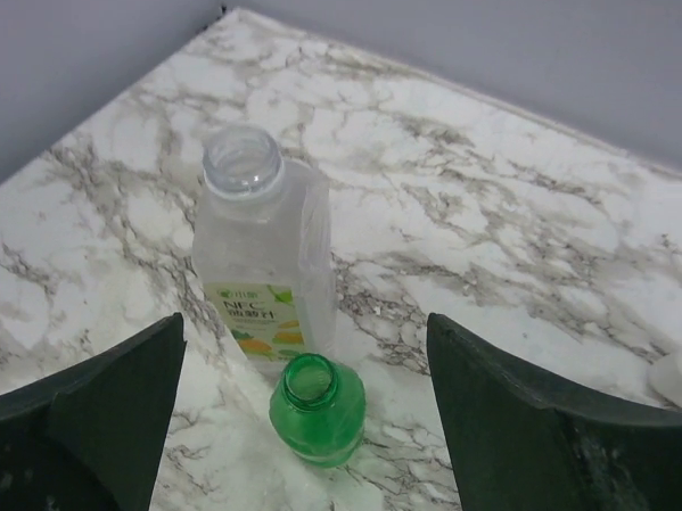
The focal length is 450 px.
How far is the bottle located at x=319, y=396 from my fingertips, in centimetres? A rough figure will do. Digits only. 9
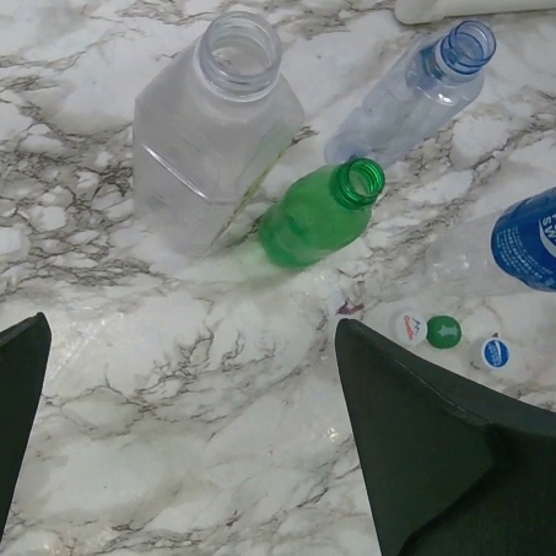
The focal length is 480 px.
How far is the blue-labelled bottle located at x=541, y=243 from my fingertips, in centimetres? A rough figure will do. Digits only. 25
